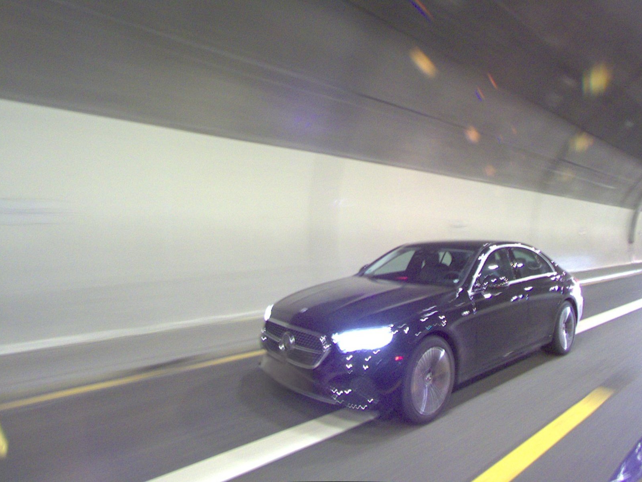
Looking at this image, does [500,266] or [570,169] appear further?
[570,169]

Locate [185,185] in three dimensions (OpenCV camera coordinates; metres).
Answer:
(-2.18, -0.86, 6.52)

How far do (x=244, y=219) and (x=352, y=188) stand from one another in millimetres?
2648

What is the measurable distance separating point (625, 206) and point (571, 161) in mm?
9239

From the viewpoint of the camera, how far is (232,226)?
23.2 feet

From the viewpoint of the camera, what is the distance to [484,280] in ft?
13.1

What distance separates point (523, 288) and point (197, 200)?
5028 millimetres

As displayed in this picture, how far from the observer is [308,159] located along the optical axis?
7.81 meters

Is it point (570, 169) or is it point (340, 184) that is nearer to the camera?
point (340, 184)

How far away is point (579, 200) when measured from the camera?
54.0 ft

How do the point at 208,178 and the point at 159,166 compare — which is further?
the point at 208,178

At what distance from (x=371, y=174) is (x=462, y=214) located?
3.91 m

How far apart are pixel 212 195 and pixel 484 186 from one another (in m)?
8.44

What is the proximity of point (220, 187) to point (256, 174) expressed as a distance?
742 millimetres

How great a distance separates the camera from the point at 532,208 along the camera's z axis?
46.0 feet

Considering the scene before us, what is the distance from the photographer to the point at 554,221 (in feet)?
50.3

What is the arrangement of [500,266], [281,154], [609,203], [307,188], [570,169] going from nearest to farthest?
[500,266]
[281,154]
[307,188]
[570,169]
[609,203]

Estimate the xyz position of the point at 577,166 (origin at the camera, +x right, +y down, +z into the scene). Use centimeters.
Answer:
(978, -275, 1477)

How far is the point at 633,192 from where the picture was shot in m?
20.2

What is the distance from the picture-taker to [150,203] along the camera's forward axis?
622cm

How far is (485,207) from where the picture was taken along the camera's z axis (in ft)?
39.8

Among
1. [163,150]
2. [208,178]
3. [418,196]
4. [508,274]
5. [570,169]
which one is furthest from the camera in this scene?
[570,169]

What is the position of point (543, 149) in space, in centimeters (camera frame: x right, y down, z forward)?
(729, -289, 1270)
